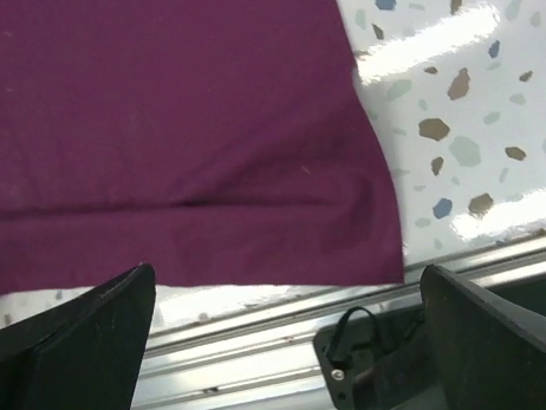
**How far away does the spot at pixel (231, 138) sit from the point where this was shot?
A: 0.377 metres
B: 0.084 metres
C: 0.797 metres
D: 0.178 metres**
A

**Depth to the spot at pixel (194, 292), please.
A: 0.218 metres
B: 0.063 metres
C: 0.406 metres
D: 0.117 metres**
C

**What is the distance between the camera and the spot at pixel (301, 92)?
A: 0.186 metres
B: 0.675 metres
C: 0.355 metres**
C

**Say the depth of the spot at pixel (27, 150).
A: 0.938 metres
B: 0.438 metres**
B

